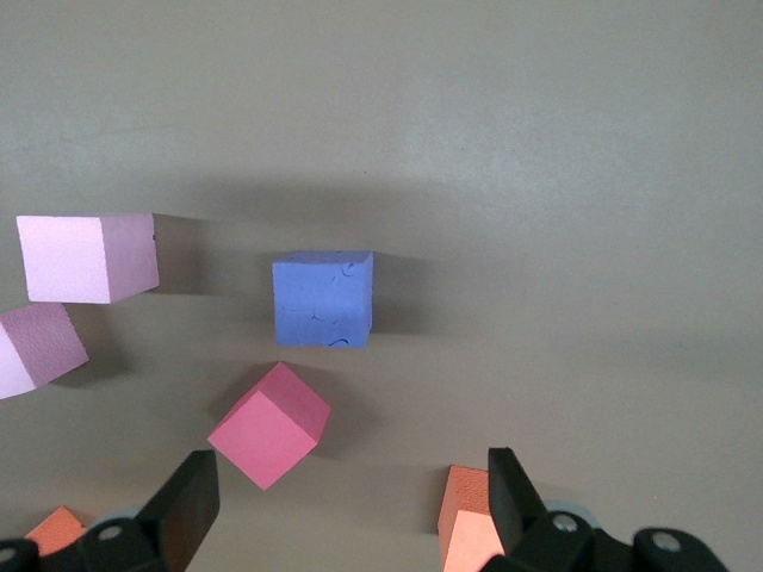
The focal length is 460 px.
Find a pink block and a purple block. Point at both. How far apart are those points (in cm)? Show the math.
Pink block: at (274, 426), depth ≈ 33.4 cm
Purple block: at (41, 346), depth ≈ 35.1 cm
Gap in the image plane ≈ 19.3 cm
Depth gap = 35.1 - 33.4 = 1.7 cm
Straight-line distance = √(gap in the image plane² + depth gap²) = √(19.3² + 1.7²) = 19.4 cm
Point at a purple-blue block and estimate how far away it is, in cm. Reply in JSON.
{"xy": [322, 286], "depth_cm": 31.0}
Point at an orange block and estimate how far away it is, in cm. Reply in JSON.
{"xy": [470, 542], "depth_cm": 34.6}
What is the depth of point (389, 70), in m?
0.333
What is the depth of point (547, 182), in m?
0.344
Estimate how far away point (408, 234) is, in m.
0.357
